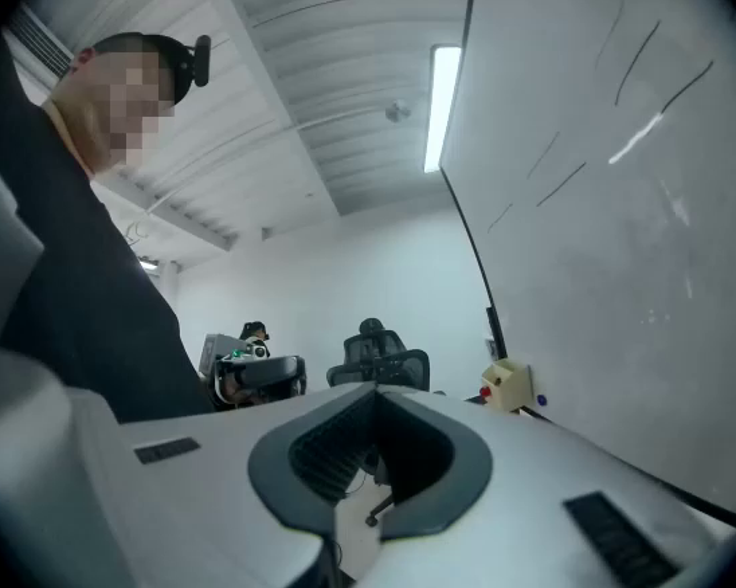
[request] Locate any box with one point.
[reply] (505, 384)
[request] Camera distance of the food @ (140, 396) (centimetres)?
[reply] not in the image
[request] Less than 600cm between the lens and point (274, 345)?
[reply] yes
